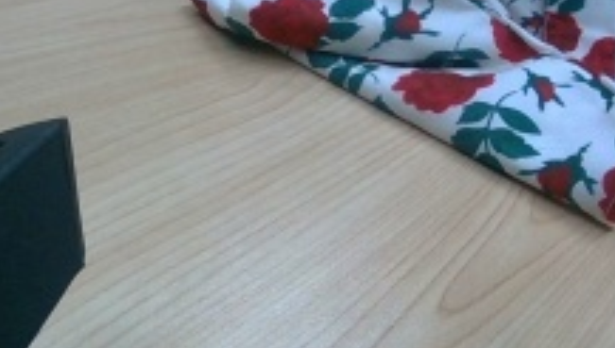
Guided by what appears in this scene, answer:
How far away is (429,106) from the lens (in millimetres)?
247

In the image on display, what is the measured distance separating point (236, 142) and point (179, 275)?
0.227 ft

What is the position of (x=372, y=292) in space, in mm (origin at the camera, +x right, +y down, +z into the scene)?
(19, 34, 180)

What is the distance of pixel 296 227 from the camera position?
0.652 ft

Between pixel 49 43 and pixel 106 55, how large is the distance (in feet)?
0.094

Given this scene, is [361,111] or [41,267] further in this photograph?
[361,111]

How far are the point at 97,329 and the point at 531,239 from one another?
0.137 meters

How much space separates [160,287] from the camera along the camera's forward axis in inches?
6.82

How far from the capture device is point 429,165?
235 mm

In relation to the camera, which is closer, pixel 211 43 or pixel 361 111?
pixel 361 111

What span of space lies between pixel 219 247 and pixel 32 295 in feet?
0.360

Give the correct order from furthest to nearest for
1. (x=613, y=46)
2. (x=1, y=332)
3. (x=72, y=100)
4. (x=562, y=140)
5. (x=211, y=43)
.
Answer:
(x=211, y=43) > (x=613, y=46) > (x=72, y=100) > (x=562, y=140) > (x=1, y=332)

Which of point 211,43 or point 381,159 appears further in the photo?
point 211,43

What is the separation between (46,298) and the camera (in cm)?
8.3

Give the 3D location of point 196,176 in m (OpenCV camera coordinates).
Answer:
(-0.038, 0.001, 0.215)

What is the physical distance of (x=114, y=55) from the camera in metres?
0.280

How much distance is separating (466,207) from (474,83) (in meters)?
0.062

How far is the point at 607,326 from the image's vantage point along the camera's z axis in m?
0.177

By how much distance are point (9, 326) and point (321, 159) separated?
0.164 metres

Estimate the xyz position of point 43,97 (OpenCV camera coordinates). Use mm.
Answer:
(-104, -31, 245)

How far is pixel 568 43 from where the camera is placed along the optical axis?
28.2 centimetres

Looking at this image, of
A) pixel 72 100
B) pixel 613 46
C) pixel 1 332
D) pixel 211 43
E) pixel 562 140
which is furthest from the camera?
pixel 211 43

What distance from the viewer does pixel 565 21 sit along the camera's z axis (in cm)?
28.3
